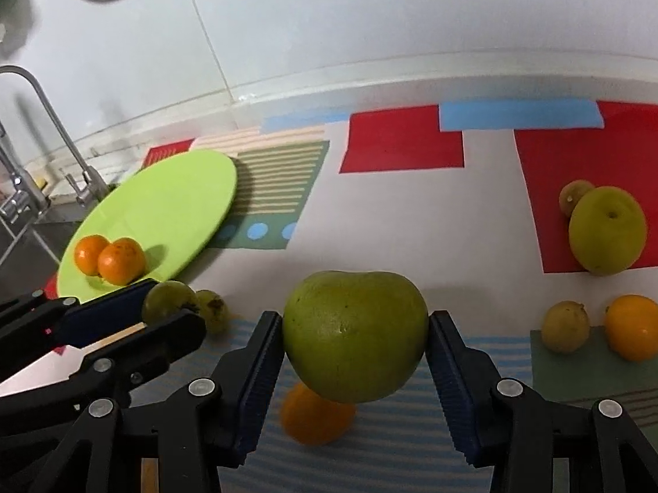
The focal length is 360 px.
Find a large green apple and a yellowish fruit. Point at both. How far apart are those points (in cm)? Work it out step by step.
Large green apple: at (354, 330), depth ≈ 9.9 cm
Yellowish fruit: at (609, 222), depth ≈ 15.3 cm
Difference in the image plane ≈ 13.7 cm
Depth difference = 15.3 - 9.9 = 5.4 cm
Distance = √(difference in the image plane² + depth difference²) = √(13.7² + 5.4²) = 14.7 cm
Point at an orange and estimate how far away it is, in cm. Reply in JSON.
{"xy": [315, 421], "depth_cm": 13.8}
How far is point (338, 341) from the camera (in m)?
0.099
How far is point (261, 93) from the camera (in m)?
0.382
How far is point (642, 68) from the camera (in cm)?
25.1
